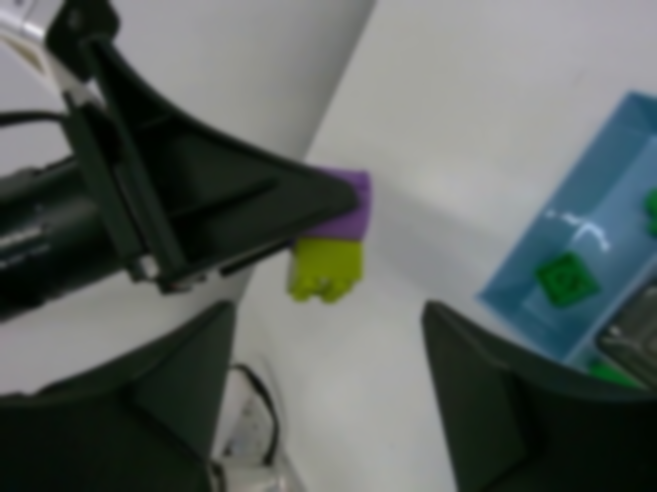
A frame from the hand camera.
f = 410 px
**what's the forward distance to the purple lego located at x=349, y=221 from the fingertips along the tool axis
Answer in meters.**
0.051m

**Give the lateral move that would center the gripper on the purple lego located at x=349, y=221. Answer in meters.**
Right by 0.010m

